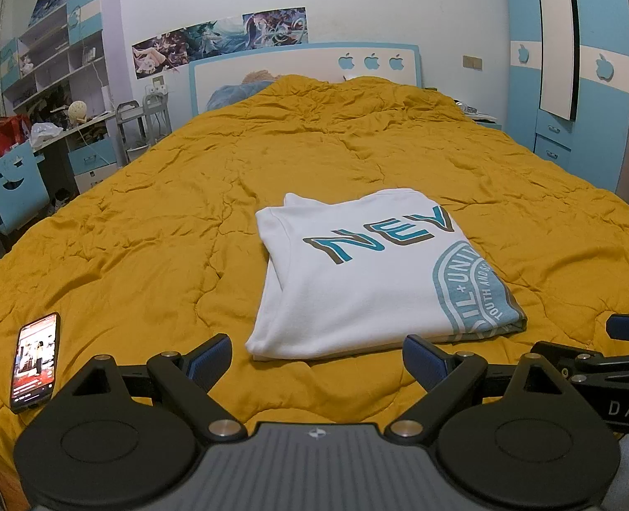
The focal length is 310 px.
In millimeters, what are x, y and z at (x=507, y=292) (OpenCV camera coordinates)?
(185, 34, 254)

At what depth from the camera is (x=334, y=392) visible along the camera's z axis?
0.655 feet

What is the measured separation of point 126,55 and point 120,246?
2229 millimetres

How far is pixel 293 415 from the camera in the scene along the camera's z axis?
19.5 cm

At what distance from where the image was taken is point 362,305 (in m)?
0.252

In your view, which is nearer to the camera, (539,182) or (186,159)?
(539,182)

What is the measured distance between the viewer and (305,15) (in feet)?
5.250

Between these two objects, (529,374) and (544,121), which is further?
(544,121)

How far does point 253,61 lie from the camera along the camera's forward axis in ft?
5.759

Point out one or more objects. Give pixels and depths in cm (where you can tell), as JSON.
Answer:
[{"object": "white T-shirt", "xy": [357, 286], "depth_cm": 26.7}, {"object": "blue chair", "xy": [18, 187]}, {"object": "headboard", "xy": [307, 66], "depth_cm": 175.9}, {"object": "blue wardrobe", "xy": [585, 91]}, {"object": "phone", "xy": [35, 363]}, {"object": "mustard-yellow quilt", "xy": [191, 220], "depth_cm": 52.6}]

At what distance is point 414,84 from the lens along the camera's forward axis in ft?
5.833

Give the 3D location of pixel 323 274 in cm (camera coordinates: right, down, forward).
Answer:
(0.8, 1.7, 28.1)

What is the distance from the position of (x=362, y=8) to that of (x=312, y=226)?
200.5cm

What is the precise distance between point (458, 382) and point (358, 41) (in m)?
2.191

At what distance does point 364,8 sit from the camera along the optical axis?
1547mm

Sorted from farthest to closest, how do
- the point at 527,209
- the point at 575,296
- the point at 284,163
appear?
the point at 284,163
the point at 527,209
the point at 575,296

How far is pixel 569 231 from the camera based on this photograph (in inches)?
14.45

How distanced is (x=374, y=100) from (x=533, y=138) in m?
1.272
